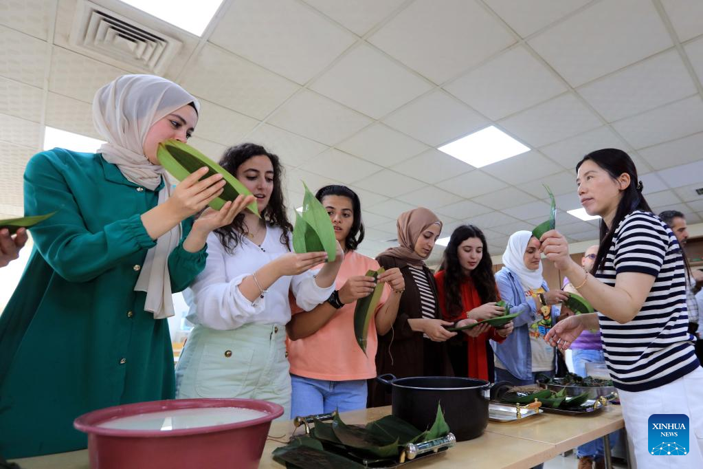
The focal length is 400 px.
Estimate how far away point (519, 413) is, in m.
1.090
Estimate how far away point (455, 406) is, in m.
0.835
